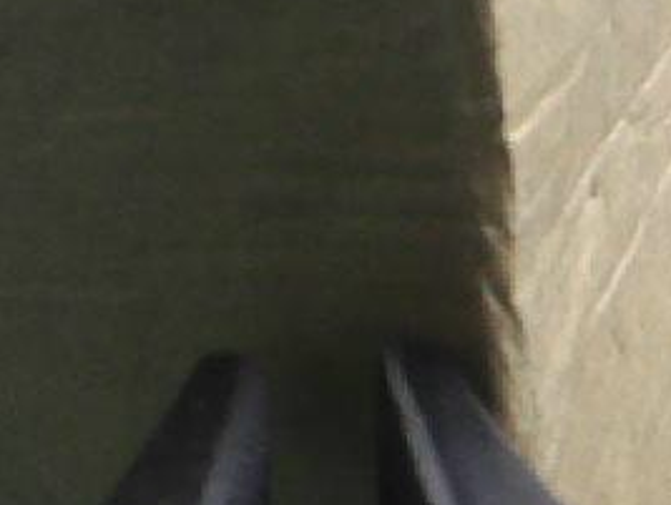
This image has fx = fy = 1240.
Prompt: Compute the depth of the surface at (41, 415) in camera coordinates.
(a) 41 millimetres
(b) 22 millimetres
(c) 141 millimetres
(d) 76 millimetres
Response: (c) 141 millimetres

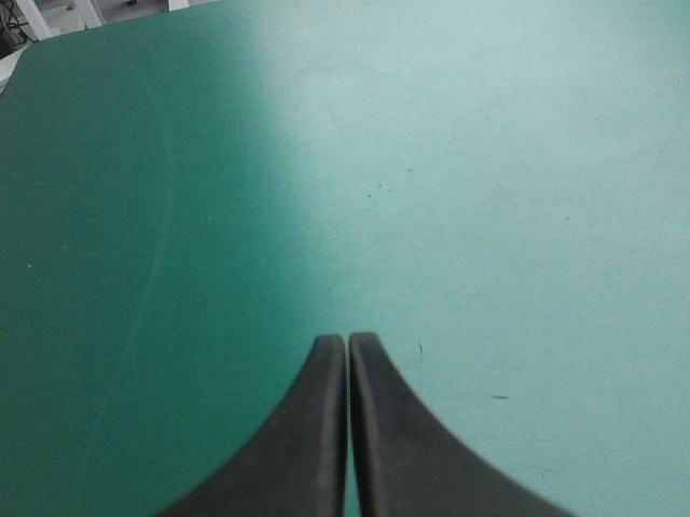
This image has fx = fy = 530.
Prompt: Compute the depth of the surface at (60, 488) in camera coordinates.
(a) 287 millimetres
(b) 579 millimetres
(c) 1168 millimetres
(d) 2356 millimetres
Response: (a) 287 millimetres

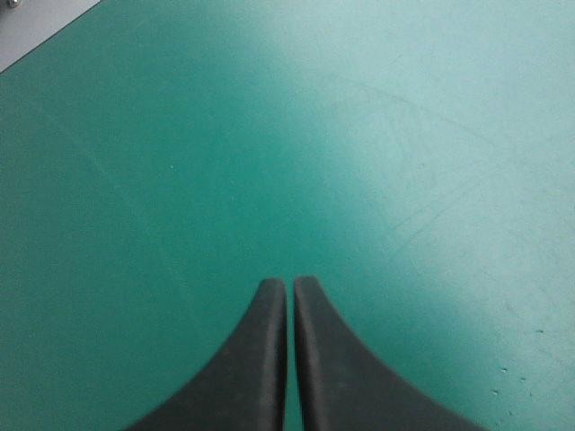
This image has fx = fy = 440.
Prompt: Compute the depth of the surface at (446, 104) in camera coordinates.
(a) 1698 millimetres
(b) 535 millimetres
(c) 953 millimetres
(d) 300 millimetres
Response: (d) 300 millimetres

